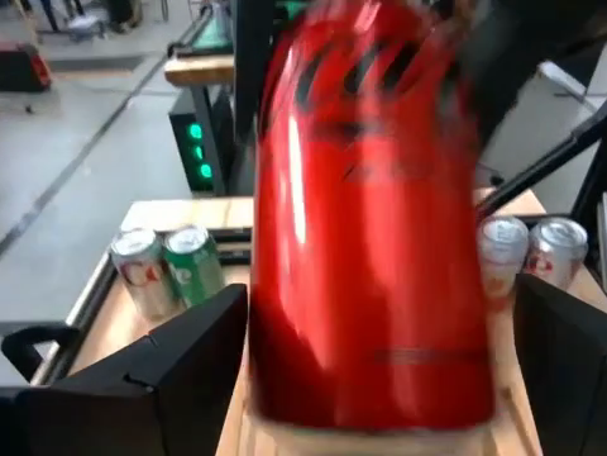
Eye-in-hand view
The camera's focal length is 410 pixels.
The camera sees point <43, 82> at a depth of 3.760 metres.
Point <37, 157> is at a depth of 2.865 metres.
The camera is separated from point <439, 341> by 0.088 metres.
Relative to the camera, point <337, 260> sits at a depth of 0.093 metres.
The image puts point <206, 397> at a depth of 0.081 metres.
Looking through the camera, point <181, 77> is about 1.501 metres away.
The image puts point <531, 181> at a depth of 0.559 metres.
